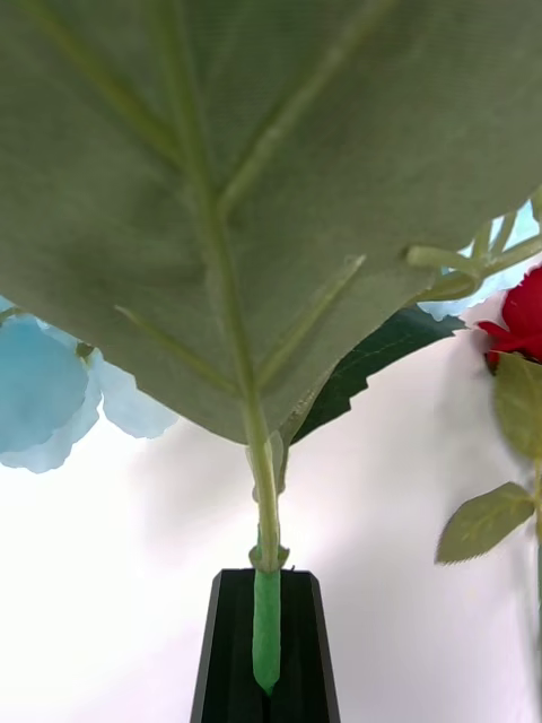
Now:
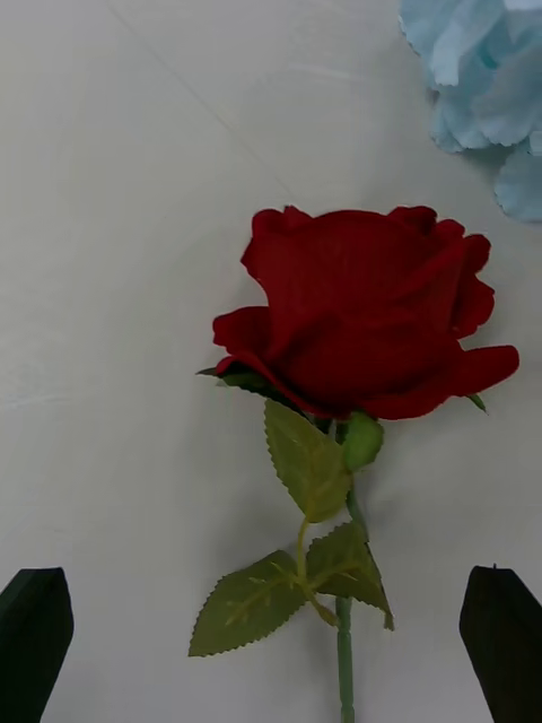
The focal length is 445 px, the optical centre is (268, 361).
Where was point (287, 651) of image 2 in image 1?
[497, 566]
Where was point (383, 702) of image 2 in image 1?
out of view
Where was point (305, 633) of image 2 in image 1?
[508, 554]
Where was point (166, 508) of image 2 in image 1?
[421, 452]
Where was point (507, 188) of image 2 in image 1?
out of view
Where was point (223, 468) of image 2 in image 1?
[457, 428]
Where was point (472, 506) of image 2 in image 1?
out of view
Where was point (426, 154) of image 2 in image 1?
out of view
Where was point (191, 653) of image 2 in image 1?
[436, 561]
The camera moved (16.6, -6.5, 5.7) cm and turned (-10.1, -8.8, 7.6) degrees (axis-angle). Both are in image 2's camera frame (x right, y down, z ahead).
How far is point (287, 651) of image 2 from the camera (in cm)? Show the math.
In image 1: (497, 566)
Lens distortion: small
Without the rotation = (497, 566) rotated by (10.1, 8.8, -7.6) degrees = (596, 455)
Shift in x = 596 − 287 = 309 px
Pixels from centre = 596 − 268 = 328 px
Depth = (focal length × move right − pixels from centre × move ahead) ÷ shift = (445 × 16.6 − 328 × 5.7) ÷ 309 = (7387 − 1869.6) ÷ 309 = 5517.4 ÷ 309 = 17.9 cm
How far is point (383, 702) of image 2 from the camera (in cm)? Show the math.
In image 1: out of view, so can't triangulate
Estimated depth ≈ 17.6 cm
